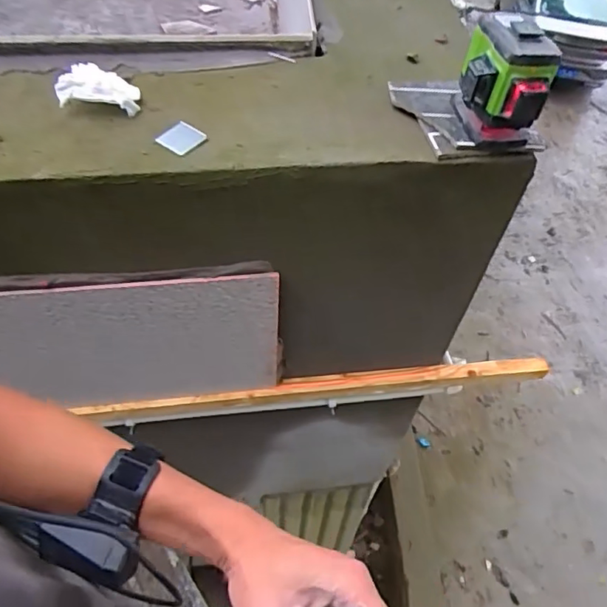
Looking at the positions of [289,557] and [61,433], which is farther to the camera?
[61,433]

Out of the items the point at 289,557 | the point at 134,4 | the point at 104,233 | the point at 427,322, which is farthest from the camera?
the point at 134,4

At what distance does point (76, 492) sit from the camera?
39.6 centimetres

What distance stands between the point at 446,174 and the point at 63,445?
49.9 centimetres

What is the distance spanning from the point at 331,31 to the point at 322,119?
9.15 inches

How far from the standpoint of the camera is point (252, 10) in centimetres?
245.6

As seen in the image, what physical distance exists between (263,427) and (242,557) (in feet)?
2.218

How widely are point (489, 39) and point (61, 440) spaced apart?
0.576m

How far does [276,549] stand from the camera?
1.208 ft

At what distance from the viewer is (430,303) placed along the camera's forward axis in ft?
2.773

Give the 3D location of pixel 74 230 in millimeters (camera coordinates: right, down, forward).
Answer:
(-278, -89, 650)

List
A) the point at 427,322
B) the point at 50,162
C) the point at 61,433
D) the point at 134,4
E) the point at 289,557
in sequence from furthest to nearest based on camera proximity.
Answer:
the point at 134,4 → the point at 427,322 → the point at 50,162 → the point at 61,433 → the point at 289,557

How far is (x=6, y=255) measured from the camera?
0.662 m

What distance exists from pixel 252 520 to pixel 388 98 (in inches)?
21.59

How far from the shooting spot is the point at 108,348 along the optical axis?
2.645 ft

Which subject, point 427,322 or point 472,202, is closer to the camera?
point 472,202

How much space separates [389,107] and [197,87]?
0.258 metres

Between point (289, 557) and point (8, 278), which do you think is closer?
point (289, 557)

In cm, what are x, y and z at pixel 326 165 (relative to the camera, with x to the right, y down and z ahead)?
(2.7, -15.9, 61.8)

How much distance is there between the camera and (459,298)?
2.765 feet

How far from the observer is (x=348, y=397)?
1.010 meters

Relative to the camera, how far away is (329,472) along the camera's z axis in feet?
4.491

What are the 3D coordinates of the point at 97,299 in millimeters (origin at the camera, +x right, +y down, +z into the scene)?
(-276, -5, 722)
